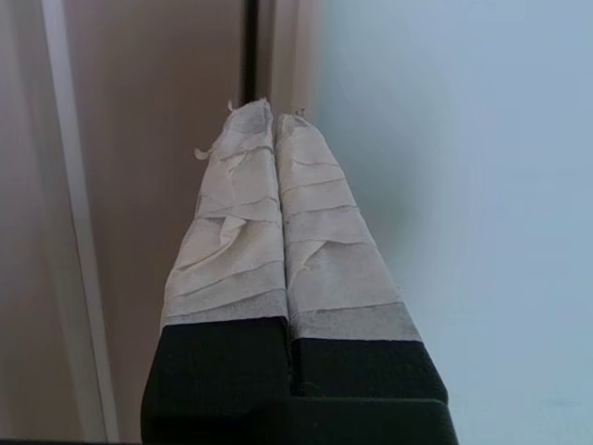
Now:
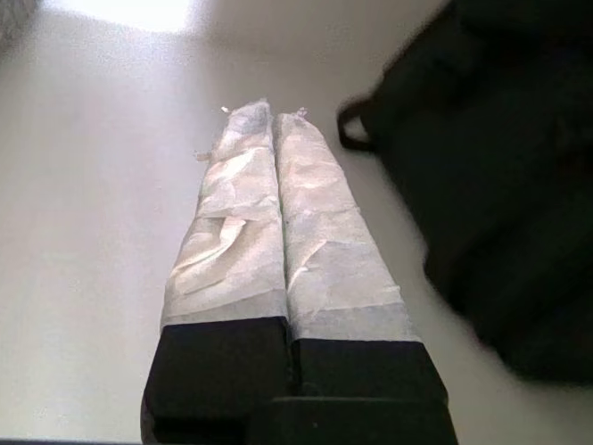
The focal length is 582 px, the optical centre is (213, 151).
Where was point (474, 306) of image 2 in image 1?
out of view
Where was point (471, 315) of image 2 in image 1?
out of view
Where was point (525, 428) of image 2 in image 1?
out of view
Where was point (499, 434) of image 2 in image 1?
out of view
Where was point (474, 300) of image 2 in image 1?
out of view
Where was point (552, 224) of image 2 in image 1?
out of view
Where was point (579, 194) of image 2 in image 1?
out of view
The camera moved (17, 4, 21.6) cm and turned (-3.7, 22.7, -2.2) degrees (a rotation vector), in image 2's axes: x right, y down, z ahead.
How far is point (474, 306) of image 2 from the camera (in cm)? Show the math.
In image 1: out of view, so can't triangulate
Depth by eye ≈ 41.4 cm
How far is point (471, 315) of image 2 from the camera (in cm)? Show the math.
In image 1: out of view, so can't triangulate
Depth by eye ≈ 41.3 cm
